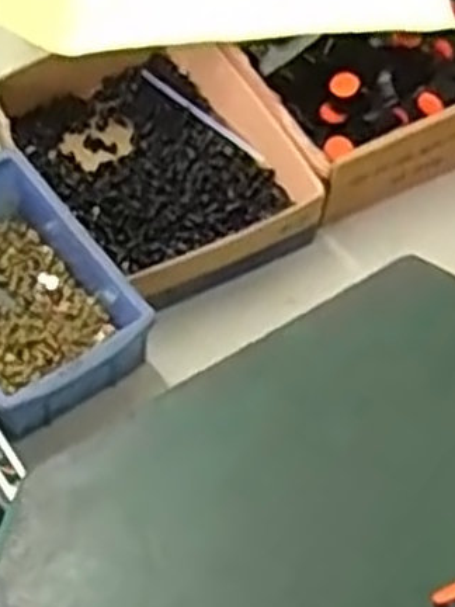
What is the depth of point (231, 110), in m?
0.57
